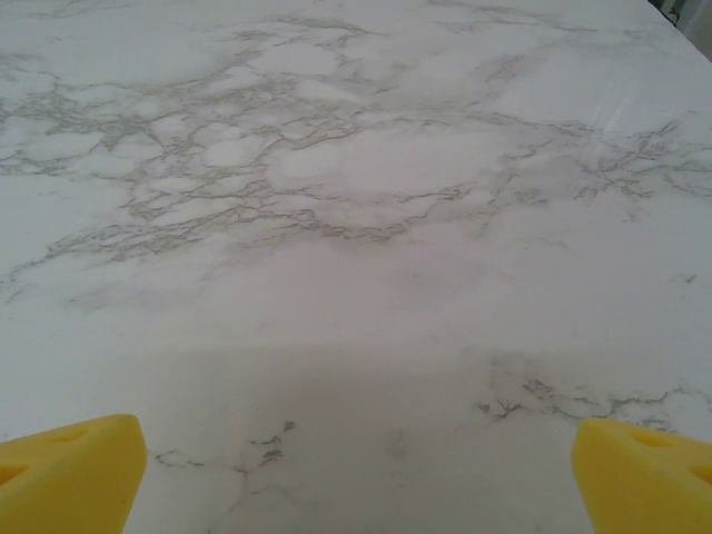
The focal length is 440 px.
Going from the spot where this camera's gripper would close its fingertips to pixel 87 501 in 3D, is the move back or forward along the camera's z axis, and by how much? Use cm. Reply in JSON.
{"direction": "back", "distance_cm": 1.8}

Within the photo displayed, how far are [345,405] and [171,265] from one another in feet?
0.32

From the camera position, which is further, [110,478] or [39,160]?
[39,160]

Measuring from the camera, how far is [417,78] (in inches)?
10.73

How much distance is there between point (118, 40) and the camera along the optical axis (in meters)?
0.31

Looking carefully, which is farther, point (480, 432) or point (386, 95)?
point (386, 95)

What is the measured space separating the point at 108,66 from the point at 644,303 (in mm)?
336

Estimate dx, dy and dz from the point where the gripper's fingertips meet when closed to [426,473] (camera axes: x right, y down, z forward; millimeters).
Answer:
(21, 29, 42)

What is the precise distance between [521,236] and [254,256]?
11.8 cm

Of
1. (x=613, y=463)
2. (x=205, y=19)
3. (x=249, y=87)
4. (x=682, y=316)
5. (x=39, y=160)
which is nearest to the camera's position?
(x=613, y=463)

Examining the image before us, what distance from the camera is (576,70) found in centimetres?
27.8

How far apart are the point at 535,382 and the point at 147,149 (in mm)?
219

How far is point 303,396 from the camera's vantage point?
0.494 feet

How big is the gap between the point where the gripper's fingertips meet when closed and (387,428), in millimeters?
54

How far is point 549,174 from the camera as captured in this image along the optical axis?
21.9 cm

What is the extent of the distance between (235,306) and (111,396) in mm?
52

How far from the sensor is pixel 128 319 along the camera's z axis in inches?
6.65

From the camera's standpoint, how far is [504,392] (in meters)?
0.15

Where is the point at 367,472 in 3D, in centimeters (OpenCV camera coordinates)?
(0.3, 6.4, 13.6)

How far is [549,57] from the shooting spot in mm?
288

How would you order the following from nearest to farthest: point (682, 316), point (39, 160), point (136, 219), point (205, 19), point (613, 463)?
1. point (613, 463)
2. point (682, 316)
3. point (136, 219)
4. point (39, 160)
5. point (205, 19)

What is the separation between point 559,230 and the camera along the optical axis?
196mm

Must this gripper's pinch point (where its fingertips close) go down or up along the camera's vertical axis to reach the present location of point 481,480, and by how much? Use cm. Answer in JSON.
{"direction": "down", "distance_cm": 3.1}

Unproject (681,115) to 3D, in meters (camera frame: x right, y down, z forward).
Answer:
(0.187, -0.088, 0.248)

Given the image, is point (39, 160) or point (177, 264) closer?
point (177, 264)

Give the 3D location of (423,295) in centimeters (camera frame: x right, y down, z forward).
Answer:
(2.6, 1.1, 17.5)

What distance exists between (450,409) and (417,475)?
24 millimetres
